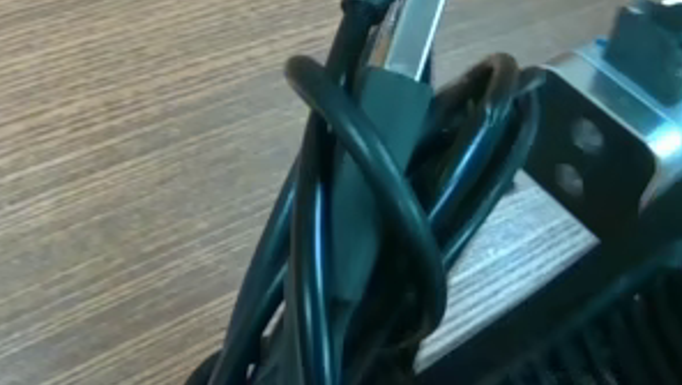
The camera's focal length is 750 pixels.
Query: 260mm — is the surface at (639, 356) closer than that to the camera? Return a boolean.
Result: True
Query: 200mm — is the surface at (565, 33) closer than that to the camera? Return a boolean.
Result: False
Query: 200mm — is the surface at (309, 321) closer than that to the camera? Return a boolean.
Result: True
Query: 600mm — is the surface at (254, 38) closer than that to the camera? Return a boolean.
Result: True
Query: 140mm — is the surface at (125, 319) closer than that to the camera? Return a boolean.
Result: False
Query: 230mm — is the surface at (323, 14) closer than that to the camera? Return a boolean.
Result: False
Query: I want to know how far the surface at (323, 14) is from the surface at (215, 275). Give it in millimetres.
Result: A straight line from the surface at (323, 14) to the surface at (215, 275) would be 132mm long.
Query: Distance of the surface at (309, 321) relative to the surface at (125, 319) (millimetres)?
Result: Measured in 3D, the distance from the surface at (125, 319) to the surface at (309, 321) is 212mm.
